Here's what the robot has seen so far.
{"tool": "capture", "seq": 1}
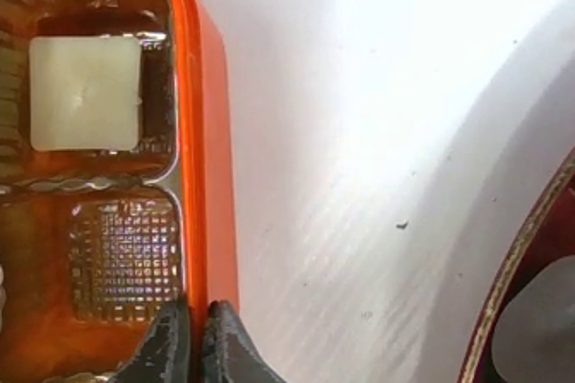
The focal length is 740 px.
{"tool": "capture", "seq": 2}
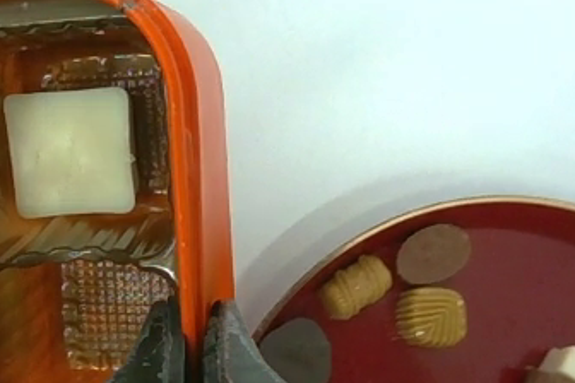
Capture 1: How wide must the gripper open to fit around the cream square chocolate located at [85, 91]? Probably around 1.0 inches.
